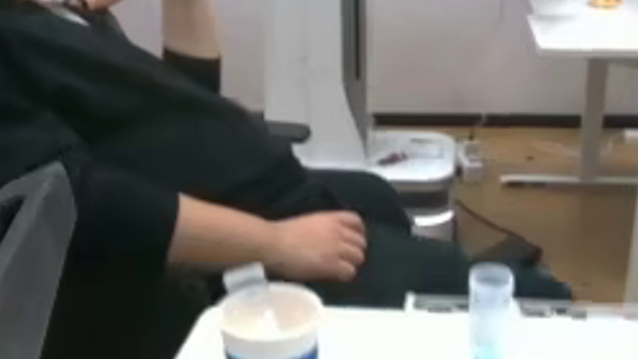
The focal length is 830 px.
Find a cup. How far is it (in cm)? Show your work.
Location: (270, 311)
Opposite edges: (226, 355), (316, 355)
Span in the image = 316 − 226 = 90 px
Physical span ≈ 6.3 cm
Depth = focal length × physical span / span in the image = 830 × 6.3 / 90 = 58.1 cm
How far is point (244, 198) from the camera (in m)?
1.054
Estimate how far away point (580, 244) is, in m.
2.513
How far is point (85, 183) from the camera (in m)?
0.882
